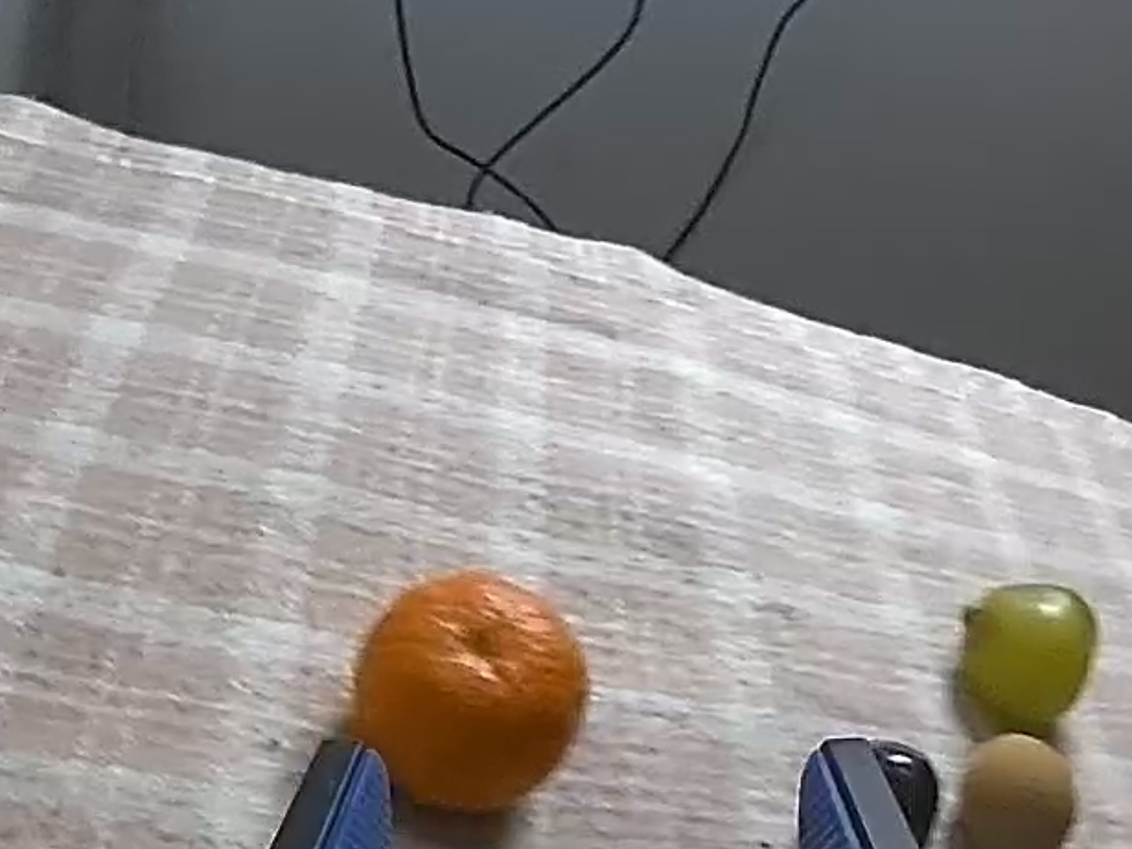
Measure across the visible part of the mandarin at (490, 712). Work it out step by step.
True size ≈ 3.7 cm
Opposite edges: (386, 607), (551, 773)
Size in pixels = √((551 - 386)² + (773 - 607)²) = 234 px
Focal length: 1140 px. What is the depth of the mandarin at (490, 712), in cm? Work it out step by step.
Depth = focal length × true size / size in pixels = 1140 × 3.7 / 234 = 18.0 cm
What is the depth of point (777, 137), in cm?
61.4
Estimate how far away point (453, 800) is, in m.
0.175
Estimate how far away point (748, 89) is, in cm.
58.7
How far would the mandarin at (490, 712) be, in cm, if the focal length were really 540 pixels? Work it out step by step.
Depth = focal length × true size / size in pixels = 540 × 3.7 / 234 = 8.5 cm
